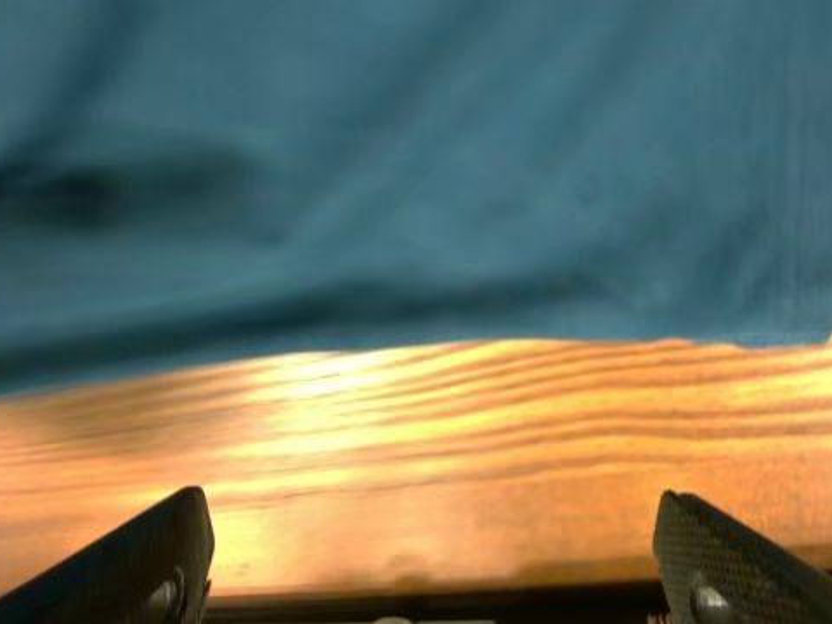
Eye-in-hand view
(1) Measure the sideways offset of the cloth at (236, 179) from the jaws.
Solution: 7.3 cm to the left, roughly.
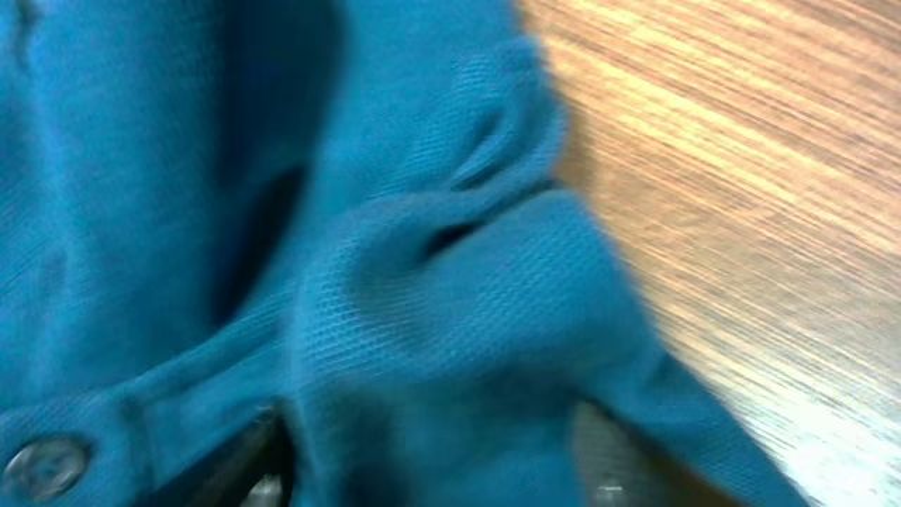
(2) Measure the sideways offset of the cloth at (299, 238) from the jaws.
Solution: 3.3 cm to the left, roughly.
